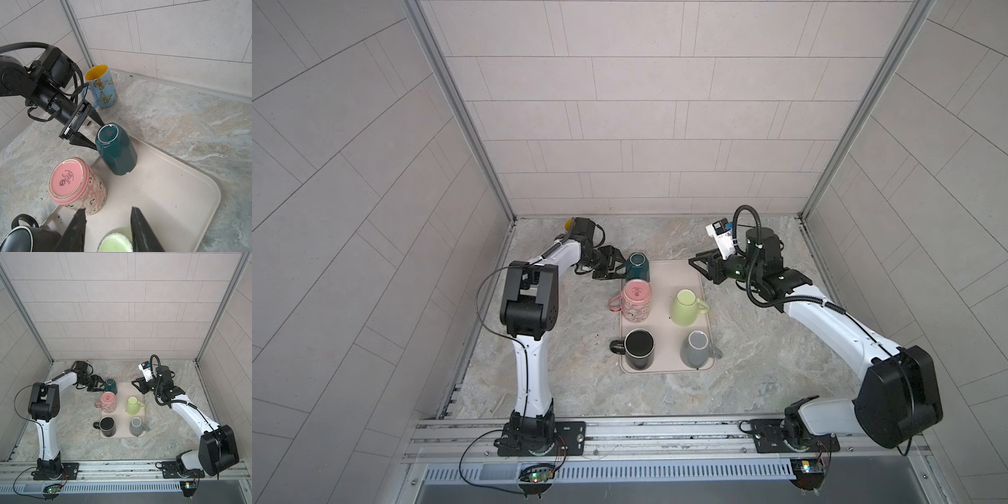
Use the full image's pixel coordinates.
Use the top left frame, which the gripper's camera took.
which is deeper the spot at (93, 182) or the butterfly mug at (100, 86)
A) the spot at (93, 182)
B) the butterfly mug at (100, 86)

B) the butterfly mug at (100, 86)

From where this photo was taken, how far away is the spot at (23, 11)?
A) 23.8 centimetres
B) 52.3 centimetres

B) 52.3 centimetres

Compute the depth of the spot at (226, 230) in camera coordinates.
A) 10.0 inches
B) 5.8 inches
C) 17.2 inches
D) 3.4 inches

A) 10.0 inches

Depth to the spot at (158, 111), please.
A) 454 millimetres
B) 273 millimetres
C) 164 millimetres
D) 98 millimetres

A) 454 millimetres

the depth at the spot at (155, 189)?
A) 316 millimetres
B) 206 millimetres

A) 316 millimetres

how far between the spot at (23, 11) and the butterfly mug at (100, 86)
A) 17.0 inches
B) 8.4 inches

A) 17.0 inches

